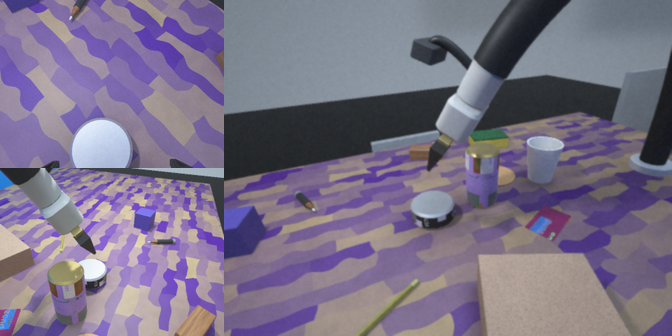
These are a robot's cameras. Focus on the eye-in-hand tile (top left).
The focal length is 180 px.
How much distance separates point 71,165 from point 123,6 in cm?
31.4

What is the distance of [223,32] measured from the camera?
34.9 cm

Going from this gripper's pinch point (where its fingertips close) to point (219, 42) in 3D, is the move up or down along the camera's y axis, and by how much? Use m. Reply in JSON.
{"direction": "up", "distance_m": 0.144}

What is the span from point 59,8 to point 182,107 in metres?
0.31

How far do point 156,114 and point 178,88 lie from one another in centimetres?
6.3

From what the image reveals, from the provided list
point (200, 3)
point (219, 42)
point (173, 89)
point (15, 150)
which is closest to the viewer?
point (15, 150)

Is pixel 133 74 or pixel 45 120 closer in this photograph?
pixel 45 120

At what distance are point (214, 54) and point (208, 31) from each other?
5.3cm

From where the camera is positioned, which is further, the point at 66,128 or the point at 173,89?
the point at 173,89

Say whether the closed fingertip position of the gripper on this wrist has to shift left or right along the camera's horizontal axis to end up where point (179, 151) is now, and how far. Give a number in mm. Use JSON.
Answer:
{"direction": "right", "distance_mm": 99}

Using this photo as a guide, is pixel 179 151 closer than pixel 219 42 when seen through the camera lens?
Yes

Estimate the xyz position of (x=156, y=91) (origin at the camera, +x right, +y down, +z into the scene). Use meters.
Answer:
(0.076, 0.012, 0.303)

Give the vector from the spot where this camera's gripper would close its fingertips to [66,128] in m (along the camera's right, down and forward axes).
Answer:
(-0.073, 0.006, 0.132)

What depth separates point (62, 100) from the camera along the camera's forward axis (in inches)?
11.62

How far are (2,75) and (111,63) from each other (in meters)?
0.19

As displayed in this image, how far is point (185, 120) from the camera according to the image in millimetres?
286

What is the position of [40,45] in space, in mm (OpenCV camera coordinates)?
(-134, -72, 333)

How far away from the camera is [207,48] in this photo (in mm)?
336

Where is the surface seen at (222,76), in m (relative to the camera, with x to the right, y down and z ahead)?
(0.196, -0.013, 0.315)

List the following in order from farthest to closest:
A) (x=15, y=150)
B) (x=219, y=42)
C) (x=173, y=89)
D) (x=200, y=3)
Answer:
(x=200, y=3) → (x=219, y=42) → (x=173, y=89) → (x=15, y=150)

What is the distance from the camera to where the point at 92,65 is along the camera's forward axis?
0.32 metres

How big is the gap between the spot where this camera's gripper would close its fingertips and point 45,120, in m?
0.17

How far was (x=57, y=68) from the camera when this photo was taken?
12.46 inches

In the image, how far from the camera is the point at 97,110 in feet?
0.95

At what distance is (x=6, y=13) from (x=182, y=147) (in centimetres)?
41.1

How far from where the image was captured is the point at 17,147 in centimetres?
26.8

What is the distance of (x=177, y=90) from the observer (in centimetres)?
30.4
